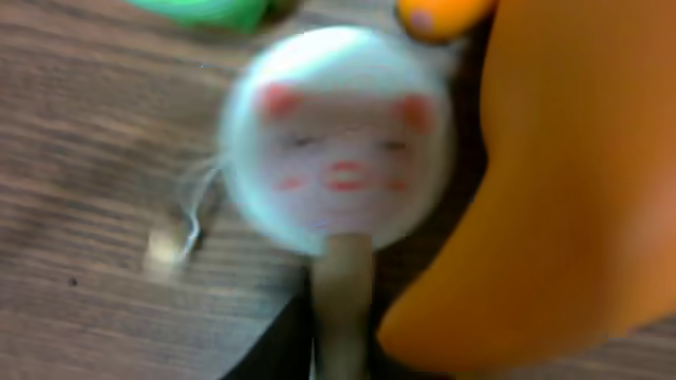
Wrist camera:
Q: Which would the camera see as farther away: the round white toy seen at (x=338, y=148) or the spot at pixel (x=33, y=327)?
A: The spot at pixel (x=33, y=327).
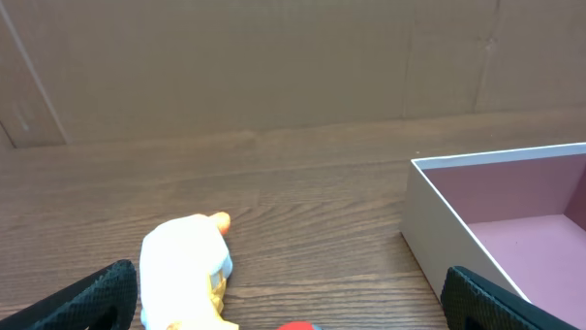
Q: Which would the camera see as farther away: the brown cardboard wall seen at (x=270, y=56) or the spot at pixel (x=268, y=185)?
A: The brown cardboard wall seen at (x=270, y=56).
